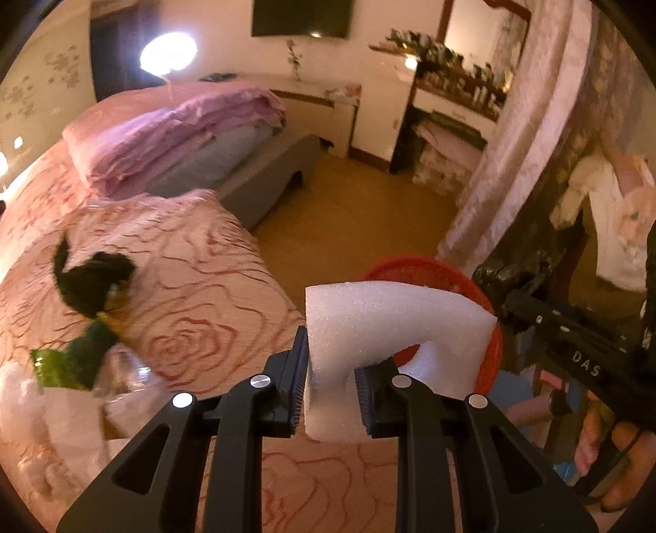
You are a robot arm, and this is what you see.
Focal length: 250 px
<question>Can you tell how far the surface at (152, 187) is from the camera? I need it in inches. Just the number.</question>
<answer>24.1</answer>
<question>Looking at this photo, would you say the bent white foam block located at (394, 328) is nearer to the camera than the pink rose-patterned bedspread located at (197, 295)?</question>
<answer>yes</answer>
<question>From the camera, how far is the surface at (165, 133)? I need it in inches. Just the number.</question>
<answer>23.1</answer>
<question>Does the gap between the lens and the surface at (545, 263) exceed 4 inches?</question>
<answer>yes</answer>
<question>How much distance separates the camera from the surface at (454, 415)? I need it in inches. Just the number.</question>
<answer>2.5</answer>
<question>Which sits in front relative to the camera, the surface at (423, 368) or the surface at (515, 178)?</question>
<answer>surface at (423, 368)</answer>
